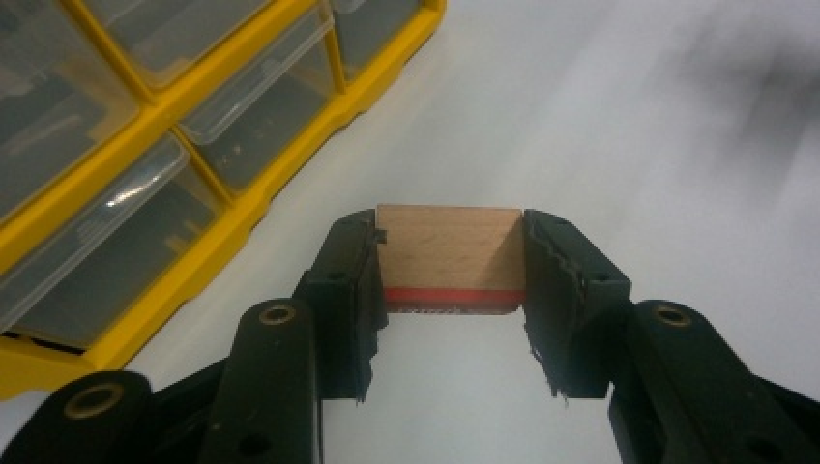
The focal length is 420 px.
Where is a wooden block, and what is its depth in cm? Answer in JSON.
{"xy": [451, 254], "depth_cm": 10.5}
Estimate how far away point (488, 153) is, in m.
0.325
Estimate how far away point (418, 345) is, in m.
0.261
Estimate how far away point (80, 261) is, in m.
0.187
